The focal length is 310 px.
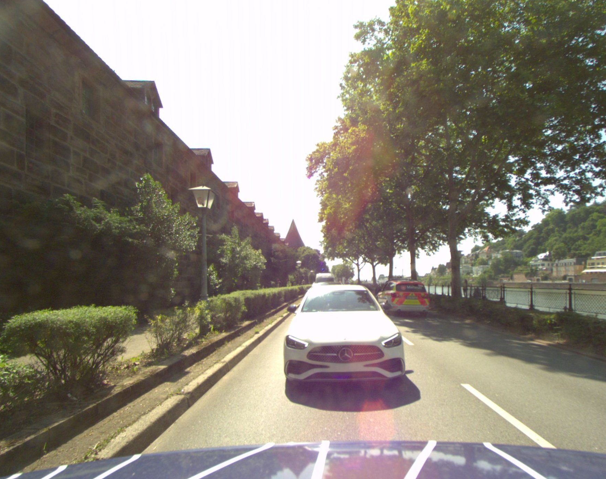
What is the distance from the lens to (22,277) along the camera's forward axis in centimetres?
807

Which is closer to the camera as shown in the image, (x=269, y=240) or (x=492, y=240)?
(x=492, y=240)

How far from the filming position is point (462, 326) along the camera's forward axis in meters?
11.2

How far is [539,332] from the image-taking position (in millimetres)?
7955

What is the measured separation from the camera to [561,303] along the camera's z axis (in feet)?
41.0

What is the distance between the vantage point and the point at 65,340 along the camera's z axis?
309 cm

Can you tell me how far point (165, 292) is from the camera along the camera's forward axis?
39.4 feet

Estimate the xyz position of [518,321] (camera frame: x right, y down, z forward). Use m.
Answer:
(6.81, 2.56, 9.13)

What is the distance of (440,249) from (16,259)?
45.7 metres

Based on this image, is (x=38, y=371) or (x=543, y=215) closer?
(x=38, y=371)

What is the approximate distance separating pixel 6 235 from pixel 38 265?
1152mm

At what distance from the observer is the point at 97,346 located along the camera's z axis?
3.40m

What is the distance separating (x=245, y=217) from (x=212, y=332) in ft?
83.8

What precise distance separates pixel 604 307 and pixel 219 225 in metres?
22.2

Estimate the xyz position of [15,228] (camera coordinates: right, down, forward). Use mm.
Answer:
(-7103, -184, 8521)

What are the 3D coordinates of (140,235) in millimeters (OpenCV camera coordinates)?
(-5173, -56, 10685)

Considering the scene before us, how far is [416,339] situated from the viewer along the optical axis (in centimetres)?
840

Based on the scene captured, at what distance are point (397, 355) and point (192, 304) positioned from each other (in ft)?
54.6

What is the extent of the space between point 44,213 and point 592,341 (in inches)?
518

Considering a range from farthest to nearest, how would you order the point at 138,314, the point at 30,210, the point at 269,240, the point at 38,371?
the point at 269,240
the point at 138,314
the point at 30,210
the point at 38,371

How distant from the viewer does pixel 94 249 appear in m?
9.20

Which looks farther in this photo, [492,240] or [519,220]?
[492,240]

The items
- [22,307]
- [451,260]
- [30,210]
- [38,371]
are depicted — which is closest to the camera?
[38,371]
